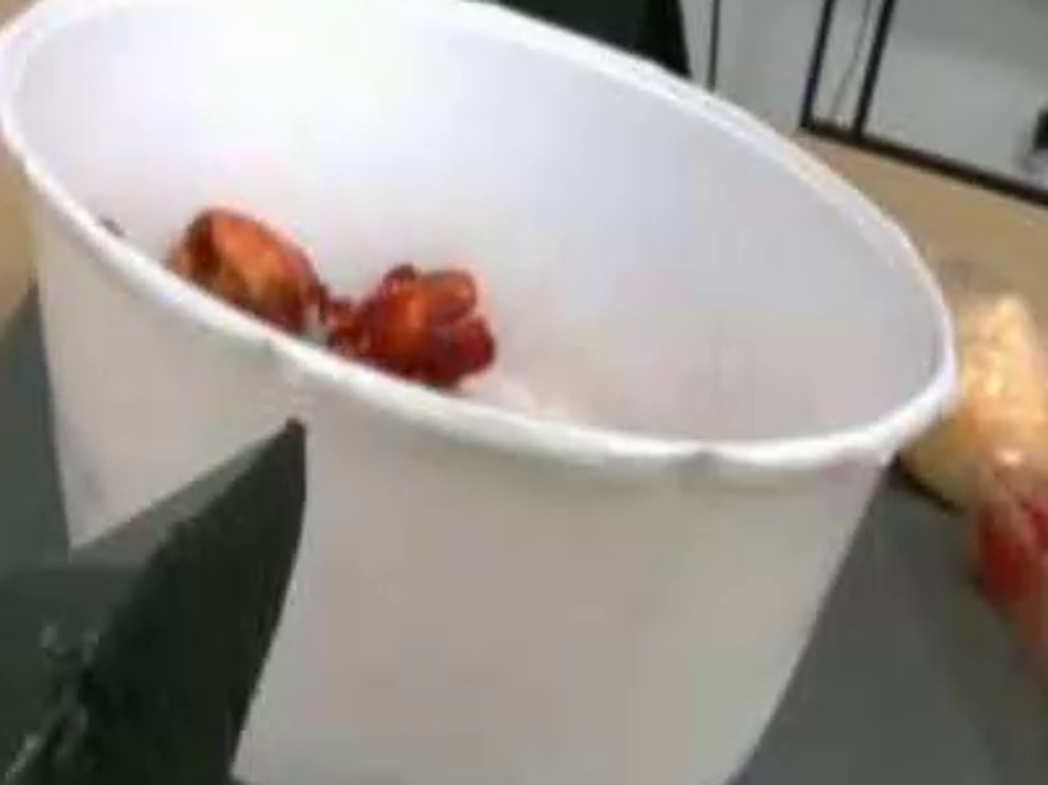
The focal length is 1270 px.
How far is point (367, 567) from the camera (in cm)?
23.9
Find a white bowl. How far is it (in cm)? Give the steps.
Position in the image: (550, 614)
Edges: (29, 206), (815, 616)
Size in pixels = sqrt((815 - 29)^2 + (616 - 206)^2) = 887 px
Physical size ≈ 17.5 cm
Distance from the camera = focal length * physical size / size in pixels = 1270 * 17.5 / 887 = 25.1 cm
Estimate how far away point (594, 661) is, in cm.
25.7
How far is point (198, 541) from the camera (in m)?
0.104
